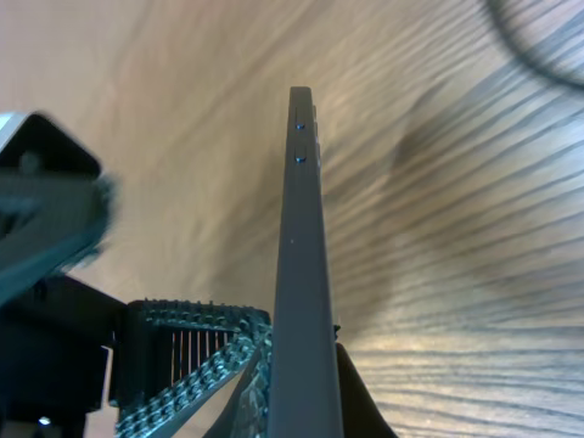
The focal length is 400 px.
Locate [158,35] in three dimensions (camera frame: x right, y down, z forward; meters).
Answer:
(-0.139, -0.192, 0.419)

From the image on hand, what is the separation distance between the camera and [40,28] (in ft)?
1.48

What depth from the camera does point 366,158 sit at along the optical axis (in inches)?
8.96

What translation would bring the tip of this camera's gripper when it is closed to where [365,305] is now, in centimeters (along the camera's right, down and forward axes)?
(3.9, 1.7, 13.9)

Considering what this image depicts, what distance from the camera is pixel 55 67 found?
20.33 inches

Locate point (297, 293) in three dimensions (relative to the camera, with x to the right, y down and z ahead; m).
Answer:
(0.001, 0.014, 0.075)

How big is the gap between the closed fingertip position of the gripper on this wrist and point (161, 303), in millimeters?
112

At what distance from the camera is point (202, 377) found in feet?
0.52

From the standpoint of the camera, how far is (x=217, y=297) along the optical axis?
0.36 meters

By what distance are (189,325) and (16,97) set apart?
560 mm

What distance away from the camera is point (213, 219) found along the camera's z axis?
0.36m

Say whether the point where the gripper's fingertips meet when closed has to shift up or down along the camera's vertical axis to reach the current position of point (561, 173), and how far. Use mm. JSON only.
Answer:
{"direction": "up", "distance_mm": 53}

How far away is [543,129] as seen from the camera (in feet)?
0.52

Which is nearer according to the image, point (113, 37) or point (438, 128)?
point (438, 128)

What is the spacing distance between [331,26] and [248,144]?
0.11m

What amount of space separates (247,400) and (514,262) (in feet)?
0.49

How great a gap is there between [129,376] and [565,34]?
0.23 m

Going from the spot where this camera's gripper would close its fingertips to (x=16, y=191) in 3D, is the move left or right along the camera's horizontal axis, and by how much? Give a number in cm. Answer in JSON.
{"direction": "left", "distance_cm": 6.7}

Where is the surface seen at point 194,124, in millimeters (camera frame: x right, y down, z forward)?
(-91, -88, 374)

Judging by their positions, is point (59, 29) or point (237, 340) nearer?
point (237, 340)

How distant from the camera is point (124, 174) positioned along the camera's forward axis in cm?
50.9

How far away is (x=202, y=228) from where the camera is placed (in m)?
0.37

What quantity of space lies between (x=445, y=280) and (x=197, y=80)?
28.3 centimetres

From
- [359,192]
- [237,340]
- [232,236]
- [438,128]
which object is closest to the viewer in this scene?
[237,340]

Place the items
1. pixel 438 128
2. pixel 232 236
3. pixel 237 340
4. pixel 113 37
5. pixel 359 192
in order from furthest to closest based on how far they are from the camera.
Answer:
pixel 113 37
pixel 232 236
pixel 359 192
pixel 438 128
pixel 237 340

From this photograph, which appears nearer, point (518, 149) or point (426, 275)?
point (518, 149)
